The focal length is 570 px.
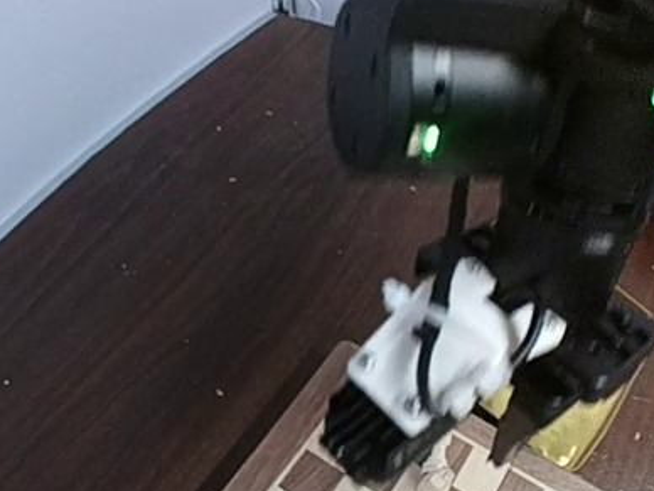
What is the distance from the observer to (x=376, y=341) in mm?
200

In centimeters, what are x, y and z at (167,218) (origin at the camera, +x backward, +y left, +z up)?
(-51.1, 14.7, 2.6)

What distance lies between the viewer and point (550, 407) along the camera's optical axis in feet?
0.67

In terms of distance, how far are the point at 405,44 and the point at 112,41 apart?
53.3 centimetres

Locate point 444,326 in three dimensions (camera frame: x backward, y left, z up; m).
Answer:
(-0.197, -0.042, -0.028)

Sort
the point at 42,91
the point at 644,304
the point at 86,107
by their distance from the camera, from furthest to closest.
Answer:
the point at 86,107, the point at 42,91, the point at 644,304

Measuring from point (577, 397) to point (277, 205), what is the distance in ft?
1.20

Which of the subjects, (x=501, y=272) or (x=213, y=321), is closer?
(x=501, y=272)

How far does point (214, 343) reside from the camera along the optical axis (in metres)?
0.42

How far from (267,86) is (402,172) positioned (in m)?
0.52

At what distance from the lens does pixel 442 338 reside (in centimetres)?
19.5

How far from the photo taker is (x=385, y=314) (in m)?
0.44

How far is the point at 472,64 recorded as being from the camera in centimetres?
14.9

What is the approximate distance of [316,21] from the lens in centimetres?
76.5

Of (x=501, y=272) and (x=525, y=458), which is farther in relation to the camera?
(x=525, y=458)

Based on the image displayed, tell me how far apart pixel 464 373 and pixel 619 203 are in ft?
0.27

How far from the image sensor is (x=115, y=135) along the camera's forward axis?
0.60 meters

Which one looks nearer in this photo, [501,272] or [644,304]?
[501,272]

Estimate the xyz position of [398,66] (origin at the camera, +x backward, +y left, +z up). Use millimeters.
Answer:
(-144, -19, 47)

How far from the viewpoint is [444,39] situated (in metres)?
0.14

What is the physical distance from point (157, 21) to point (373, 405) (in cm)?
58.6

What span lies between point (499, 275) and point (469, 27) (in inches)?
4.20

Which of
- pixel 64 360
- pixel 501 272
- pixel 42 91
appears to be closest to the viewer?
pixel 501 272
